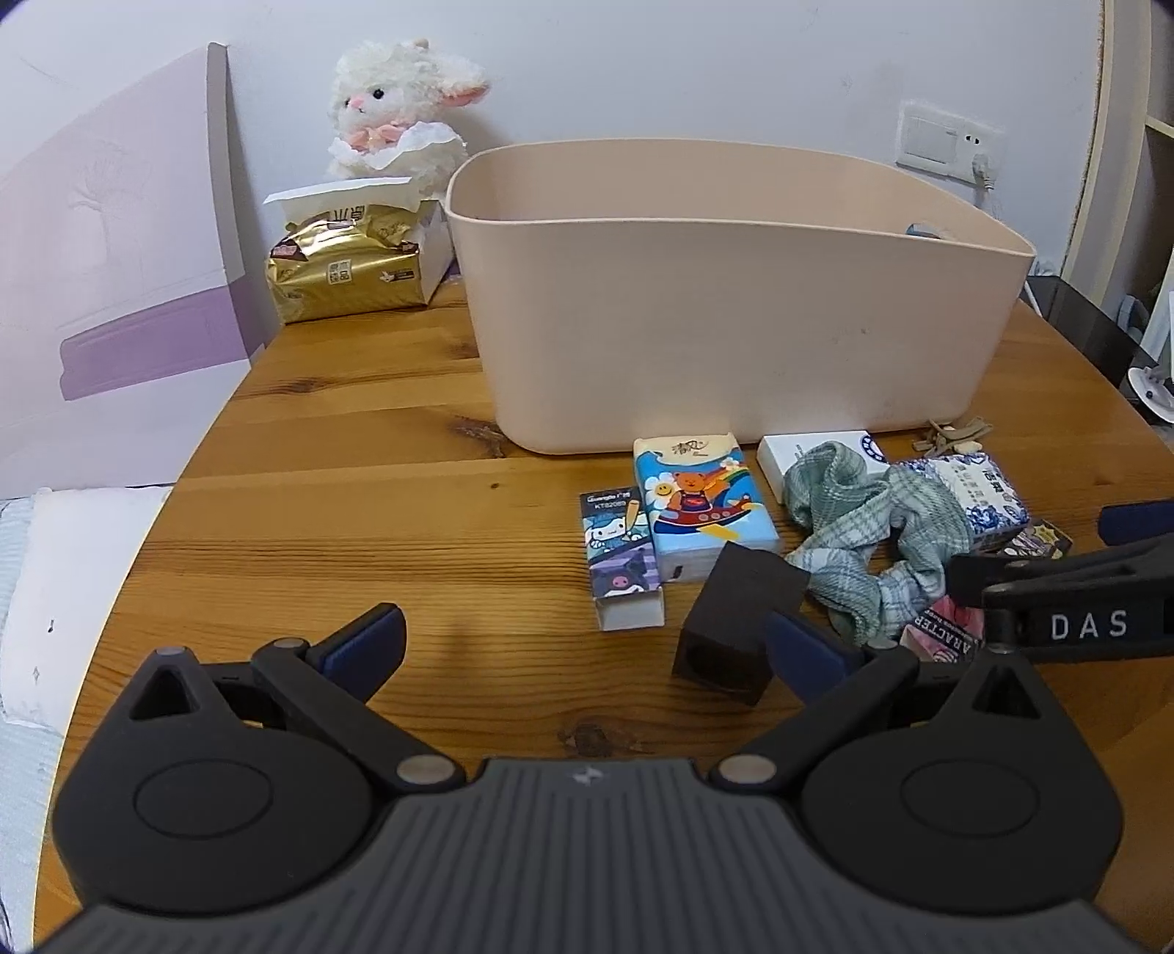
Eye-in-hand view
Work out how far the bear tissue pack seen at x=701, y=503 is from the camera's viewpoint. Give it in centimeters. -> 20.8cm
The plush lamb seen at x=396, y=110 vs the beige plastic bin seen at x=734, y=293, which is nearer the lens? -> The beige plastic bin
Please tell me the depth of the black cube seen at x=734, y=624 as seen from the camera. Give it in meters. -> 0.158m
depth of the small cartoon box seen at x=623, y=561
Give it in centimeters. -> 18.6cm
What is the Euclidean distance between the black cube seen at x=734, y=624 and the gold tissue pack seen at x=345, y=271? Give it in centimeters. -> 36.4cm
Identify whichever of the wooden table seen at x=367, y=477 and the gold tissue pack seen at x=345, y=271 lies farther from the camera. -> The gold tissue pack
